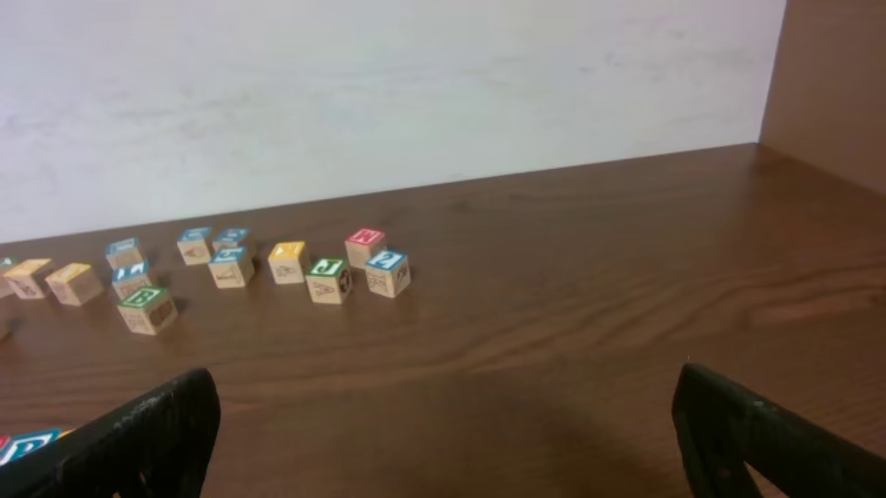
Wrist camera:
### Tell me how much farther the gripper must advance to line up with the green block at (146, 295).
268 mm

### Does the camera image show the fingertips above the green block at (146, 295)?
no

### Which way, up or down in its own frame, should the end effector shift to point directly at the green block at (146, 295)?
down

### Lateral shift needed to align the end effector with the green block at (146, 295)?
left: 262 mm

